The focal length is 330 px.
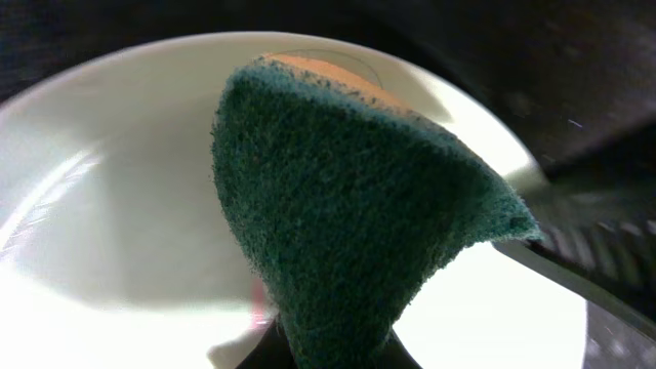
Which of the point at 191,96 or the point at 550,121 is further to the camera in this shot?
the point at 550,121

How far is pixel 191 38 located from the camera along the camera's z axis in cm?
8.2

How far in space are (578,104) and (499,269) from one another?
0.063 m

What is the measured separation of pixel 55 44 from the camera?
0.268 feet

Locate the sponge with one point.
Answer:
[349, 206]

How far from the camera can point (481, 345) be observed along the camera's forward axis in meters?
0.127

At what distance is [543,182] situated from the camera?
0.080 metres

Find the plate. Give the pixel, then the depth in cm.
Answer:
[114, 206], 9.7 cm

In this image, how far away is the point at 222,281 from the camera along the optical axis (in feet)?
0.349

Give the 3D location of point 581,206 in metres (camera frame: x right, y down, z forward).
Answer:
(0.058, 0.005, 0.076)

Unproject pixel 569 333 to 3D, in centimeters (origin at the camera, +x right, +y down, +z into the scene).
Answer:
(9.6, 5.9, 13.2)

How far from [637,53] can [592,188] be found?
0.078 meters

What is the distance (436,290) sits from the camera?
116mm

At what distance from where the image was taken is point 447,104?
10.2 cm

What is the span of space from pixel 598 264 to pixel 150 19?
0.427 feet

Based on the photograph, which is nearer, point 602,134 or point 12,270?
point 12,270

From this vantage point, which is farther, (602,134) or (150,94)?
(602,134)

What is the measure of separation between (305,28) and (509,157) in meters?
0.077

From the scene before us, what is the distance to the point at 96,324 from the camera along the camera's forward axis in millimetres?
102
